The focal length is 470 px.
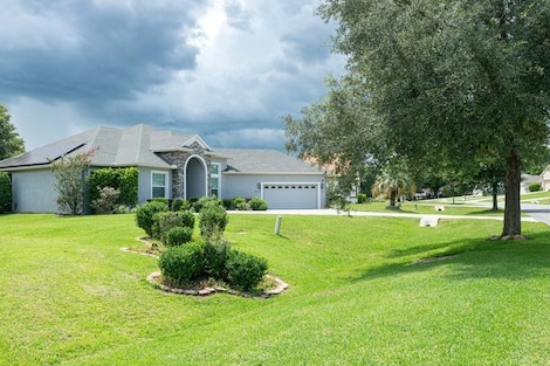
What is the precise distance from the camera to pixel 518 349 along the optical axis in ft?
17.7

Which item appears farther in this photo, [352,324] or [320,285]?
[320,285]

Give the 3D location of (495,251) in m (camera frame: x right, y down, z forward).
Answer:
(6.74, 2.11, 14.39)

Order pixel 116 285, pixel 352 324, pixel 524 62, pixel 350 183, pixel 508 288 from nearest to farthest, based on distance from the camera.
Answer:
pixel 352 324, pixel 508 288, pixel 116 285, pixel 524 62, pixel 350 183

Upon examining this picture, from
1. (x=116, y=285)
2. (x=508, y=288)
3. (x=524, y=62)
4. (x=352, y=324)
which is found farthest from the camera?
(x=524, y=62)

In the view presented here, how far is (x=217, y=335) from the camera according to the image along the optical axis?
25.5 feet

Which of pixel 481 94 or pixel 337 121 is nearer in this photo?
pixel 481 94

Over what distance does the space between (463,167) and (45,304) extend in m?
13.5

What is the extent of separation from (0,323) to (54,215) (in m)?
20.7

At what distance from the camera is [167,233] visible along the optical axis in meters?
13.0

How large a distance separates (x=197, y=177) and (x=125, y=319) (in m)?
26.0

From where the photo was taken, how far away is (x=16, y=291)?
8776 mm

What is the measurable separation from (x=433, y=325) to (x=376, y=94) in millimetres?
8707

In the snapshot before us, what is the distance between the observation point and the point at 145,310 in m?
9.54

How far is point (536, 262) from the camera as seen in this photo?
11.6 meters

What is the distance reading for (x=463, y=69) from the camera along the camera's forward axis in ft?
38.7

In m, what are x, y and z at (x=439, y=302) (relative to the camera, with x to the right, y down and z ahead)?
(2.71, 1.97, 7.73)

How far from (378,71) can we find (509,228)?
8.66 m

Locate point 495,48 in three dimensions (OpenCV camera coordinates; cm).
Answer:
(556, -339, 1194)

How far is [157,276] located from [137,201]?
692 inches

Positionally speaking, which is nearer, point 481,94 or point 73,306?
point 73,306

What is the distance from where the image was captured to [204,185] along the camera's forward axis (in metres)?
34.1

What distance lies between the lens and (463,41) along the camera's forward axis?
1185 cm
